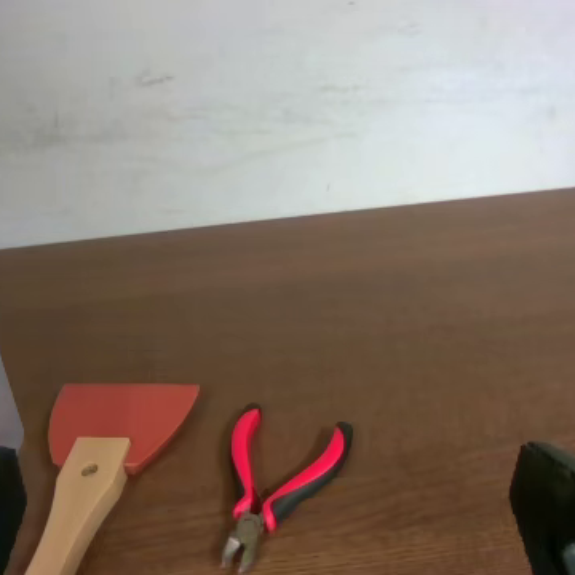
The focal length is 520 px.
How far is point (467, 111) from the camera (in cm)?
60.3
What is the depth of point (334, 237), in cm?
58.2
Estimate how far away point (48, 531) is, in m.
0.269
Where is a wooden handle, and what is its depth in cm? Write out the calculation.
Location: (90, 479)
Edges: (54, 498), (105, 515)
Apparent size = √((105 - 54)² + (515 - 498)²) = 54 px
Real size ≈ 3.0 cm
Distance from the camera = focal length × real size / apparent size = 520 × 3.0 / 54 = 28.9 cm
